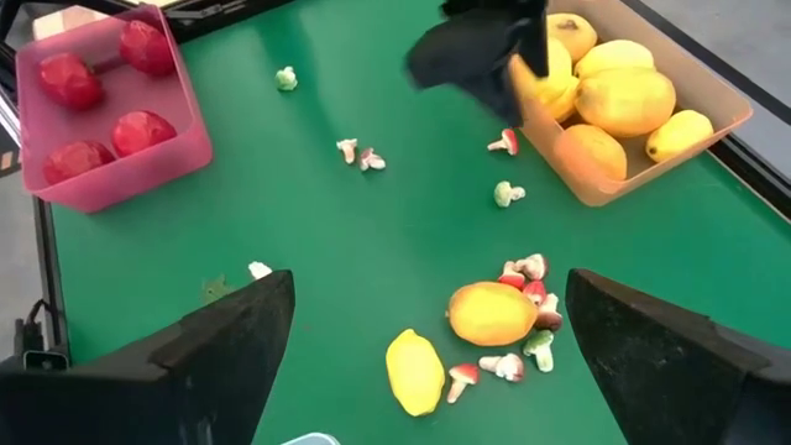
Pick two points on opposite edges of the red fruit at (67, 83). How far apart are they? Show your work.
Actual size ≈ 6.1 cm
Endpoints: (52, 99), (86, 65)
Size in pixels = √((86 - 52)² + (99 - 65)²) = 48 px
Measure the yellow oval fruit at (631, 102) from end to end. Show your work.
Actual size ≈ 10.0 cm
Endpoints: (575, 102), (675, 102)
Size in pixels = 675 - 575 = 100 px
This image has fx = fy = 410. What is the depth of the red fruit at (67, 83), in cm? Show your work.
Depth = focal length × actual size / size in pixels = 410 × 6.1 / 48 = 52.1 cm
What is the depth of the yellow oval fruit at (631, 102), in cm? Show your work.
Depth = focal length × actual size / size in pixels = 410 × 10.0 / 100 = 41.0 cm
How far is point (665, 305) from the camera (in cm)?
8.2
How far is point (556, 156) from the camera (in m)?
0.444
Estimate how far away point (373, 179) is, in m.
0.478
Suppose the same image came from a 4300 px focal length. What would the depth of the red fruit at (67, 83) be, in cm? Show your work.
Depth = focal length × actual size / size in pixels = 4300 × 6.1 / 48 = 546.5 cm
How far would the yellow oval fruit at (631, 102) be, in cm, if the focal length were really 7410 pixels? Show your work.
Depth = focal length × actual size / size in pixels = 7410 × 10.0 / 100 = 741.0 cm
